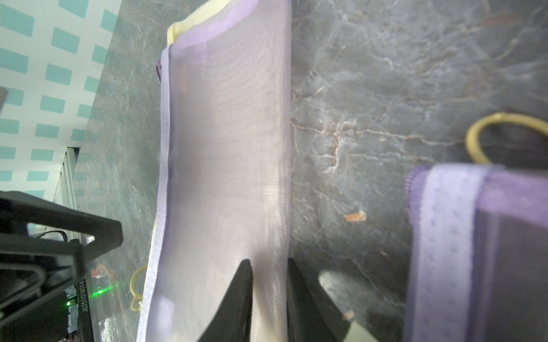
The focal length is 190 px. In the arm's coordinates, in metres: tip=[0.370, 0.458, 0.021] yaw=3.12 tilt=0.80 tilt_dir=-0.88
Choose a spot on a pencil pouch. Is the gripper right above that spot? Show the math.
Pencil pouch: at (226, 148)
Going straight down, the gripper lands at: (272, 273)
Gap right in the image ≈ -0.032 m
Gap up in the image ≈ 0.062 m
Image right, in the arm's axes = (cos(yaw), sin(yaw)) = (cos(3.12), sin(3.12)) = (-1.000, 0.022)
Image up, in the arm's axes = (-sin(yaw), cos(yaw)) = (-0.022, -1.000)
Move = gap right × image right + gap up × image up = -0.032 × (-1.000, 0.022) + 0.062 × (-0.022, -1.000) = (0.031, -0.063) m
Target = tip + move = (0.370, 0.458) + (0.031, -0.063) = (0.401, 0.395) m
Length of the move = √(0.031² + (-0.063)²) = 0.070 m
Lined up (within 0.02 m)? 0.070 ≥ 0.02, so no
